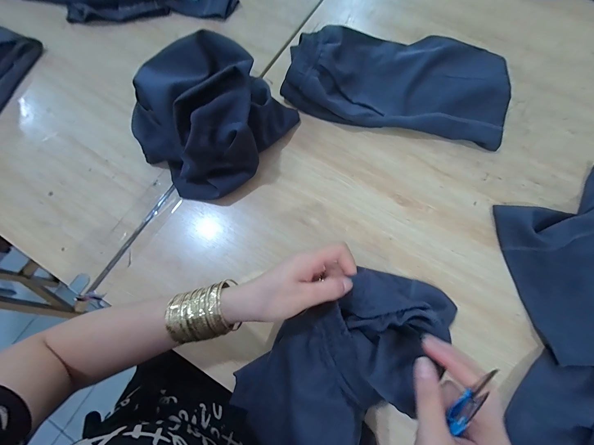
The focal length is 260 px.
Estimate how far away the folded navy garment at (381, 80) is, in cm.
44.6
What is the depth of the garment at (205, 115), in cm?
40.3
